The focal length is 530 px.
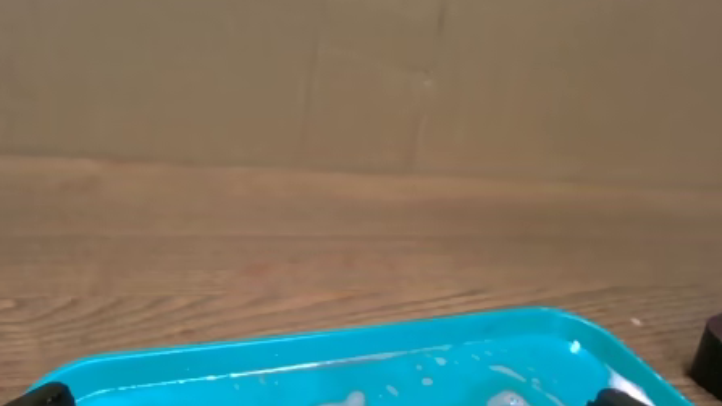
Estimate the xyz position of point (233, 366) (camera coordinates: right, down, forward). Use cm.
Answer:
(-8.1, 10.3, 32.3)

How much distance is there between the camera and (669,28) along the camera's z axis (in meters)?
0.723

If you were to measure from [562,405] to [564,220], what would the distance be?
335 millimetres

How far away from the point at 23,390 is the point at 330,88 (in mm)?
445

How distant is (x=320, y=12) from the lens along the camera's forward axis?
58.2 centimetres

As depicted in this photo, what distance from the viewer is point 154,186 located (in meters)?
0.536

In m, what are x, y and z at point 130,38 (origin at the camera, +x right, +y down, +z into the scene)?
(-0.239, -0.170, 0.535)

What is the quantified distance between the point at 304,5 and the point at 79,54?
9.41 inches

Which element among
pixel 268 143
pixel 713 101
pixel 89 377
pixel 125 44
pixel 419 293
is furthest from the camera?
pixel 713 101

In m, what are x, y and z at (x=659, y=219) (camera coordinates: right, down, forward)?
(0.394, 0.022, 0.712)

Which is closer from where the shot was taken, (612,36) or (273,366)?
(273,366)

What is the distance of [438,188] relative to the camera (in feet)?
2.191

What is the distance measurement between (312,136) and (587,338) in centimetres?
37.5

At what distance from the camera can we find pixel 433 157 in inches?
27.75

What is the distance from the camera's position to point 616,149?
0.790 m

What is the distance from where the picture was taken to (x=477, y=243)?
1.816 feet

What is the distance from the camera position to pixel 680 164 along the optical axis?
842 mm

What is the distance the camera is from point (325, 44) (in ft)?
1.963

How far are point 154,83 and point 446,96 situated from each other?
13.71 inches

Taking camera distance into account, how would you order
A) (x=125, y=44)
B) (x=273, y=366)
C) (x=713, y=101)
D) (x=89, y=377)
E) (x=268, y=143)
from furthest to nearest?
(x=713, y=101)
(x=268, y=143)
(x=125, y=44)
(x=273, y=366)
(x=89, y=377)

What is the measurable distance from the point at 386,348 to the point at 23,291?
0.262m

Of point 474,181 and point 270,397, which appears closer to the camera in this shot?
point 270,397

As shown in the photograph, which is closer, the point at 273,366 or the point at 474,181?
the point at 273,366
